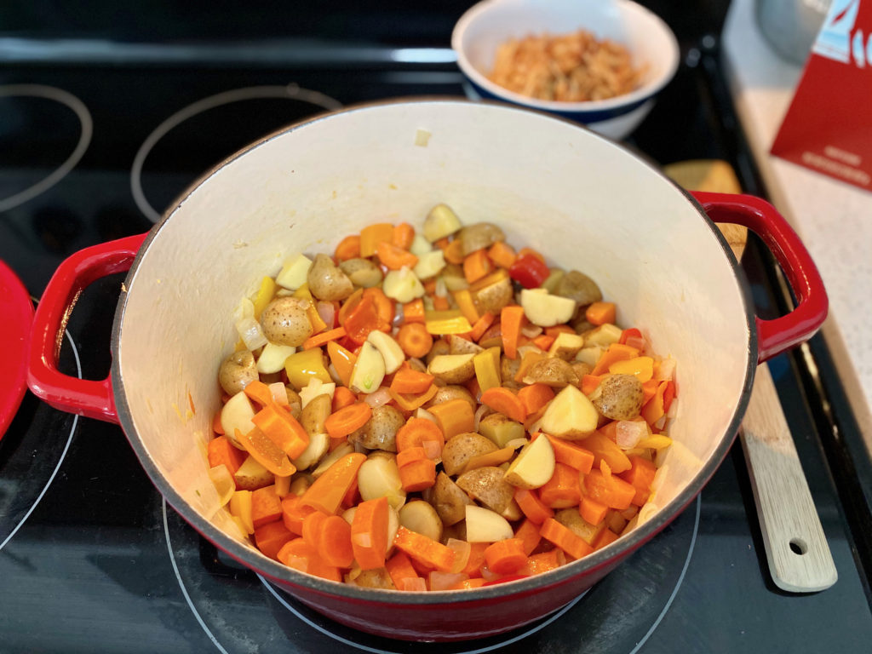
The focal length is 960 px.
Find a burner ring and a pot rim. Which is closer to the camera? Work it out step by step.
Burner ring: pixel (212, 105), depth ≈ 62.8 cm
Pot rim: pixel (428, 597), depth ≈ 32.6 cm
Comparison: 32.6 < 62.8
Closer: pot rim
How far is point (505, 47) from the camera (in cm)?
60.7
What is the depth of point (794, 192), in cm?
57.1
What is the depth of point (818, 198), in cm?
56.8
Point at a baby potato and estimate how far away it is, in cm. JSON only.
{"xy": [380, 429], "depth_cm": 44.5}
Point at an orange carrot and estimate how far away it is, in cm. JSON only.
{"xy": [370, 533], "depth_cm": 39.1}
